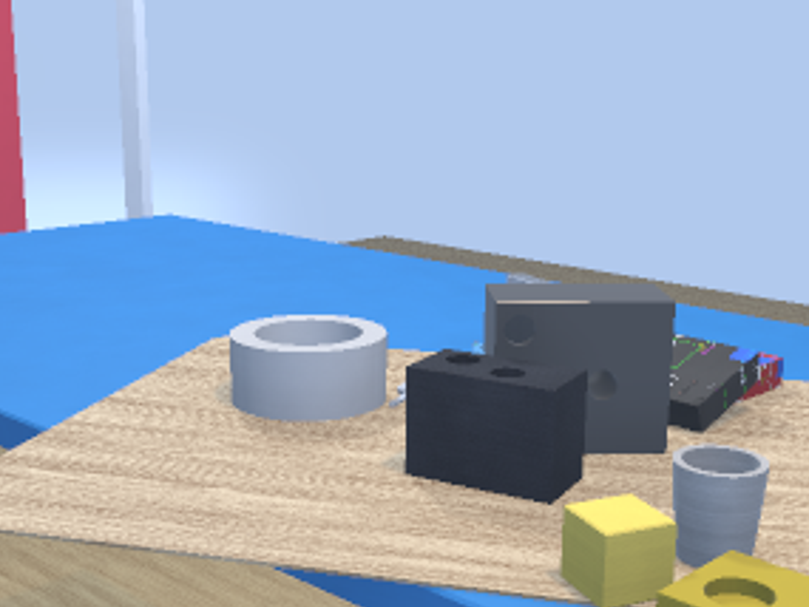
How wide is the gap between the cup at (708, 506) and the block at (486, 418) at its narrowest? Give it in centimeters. 7.6
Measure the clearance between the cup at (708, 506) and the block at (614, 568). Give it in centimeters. 2.3
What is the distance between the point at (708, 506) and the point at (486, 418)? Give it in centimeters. 14.6
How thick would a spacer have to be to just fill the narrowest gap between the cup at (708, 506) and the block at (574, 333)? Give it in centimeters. 12.7
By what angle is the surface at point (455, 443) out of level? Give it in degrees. 90
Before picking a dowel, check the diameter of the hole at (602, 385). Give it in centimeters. 1.9
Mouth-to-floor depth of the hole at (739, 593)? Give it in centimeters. 0.8
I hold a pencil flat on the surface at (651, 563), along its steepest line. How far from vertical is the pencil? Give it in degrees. 0
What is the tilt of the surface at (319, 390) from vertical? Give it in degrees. 0
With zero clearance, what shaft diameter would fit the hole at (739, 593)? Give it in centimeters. 3.1
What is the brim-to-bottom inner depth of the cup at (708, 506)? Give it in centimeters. 4.9
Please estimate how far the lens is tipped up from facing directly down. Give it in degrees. 78
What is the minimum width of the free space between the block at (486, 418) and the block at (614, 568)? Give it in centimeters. 8.2
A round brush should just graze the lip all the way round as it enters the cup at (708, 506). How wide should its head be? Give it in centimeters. 3.8
